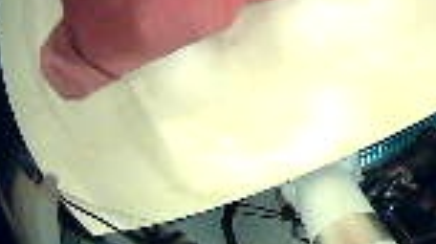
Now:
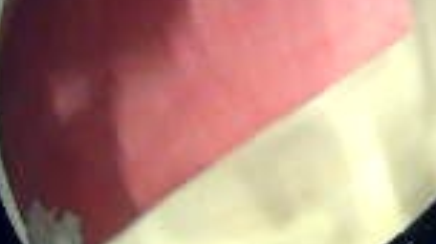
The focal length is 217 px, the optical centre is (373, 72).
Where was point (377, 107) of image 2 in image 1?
out of view
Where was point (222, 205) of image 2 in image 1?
[371, 5]
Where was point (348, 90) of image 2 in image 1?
out of view
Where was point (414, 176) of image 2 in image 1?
out of view
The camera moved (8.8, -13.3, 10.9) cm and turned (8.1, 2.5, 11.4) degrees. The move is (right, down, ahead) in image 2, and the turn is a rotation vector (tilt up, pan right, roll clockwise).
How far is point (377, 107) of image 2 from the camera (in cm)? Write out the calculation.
Same point in image 1: out of view, so can't triangulate
Estimated depth ≈ 19.1 cm
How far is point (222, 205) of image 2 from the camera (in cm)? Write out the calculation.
Same point in image 1: (371, 5)
Lens distortion: too large to triangulate
Estimated depth ≈ 12.1 cm
